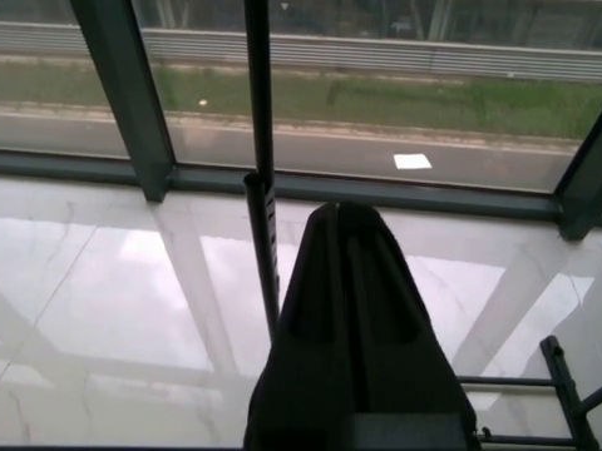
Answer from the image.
**As seen in the photo, which lies farther from the camera: the surface at x=350, y=133 or the surface at x=110, y=87?**
the surface at x=350, y=133

**As seen in the photo, which lies farther from the camera: the surface at x=156, y=179 or the surface at x=20, y=292?**
the surface at x=156, y=179

**As seen in the photo, which lies farther from the camera: the surface at x=453, y=48 or the surface at x=87, y=264?**
the surface at x=87, y=264

**What depth does the camera see the surface at x=404, y=140 at? A rough figure will do. Don't use digits.**
five feet

**Not the pixel distance, the real one: how far is the surface at x=404, y=140 from the surface at x=87, y=264? A rough figure will do. Don't use digits.**
four feet

**Please compute the straight-line distance between the surface at x=453, y=48 and the surface at x=156, y=179. A rough figure will do. Don't use digits.**
four feet

**Kindly provide the distance between the surface at x=20, y=292 and the surface at x=110, y=87. A rough figure will do. Don't use digits.**
two feet

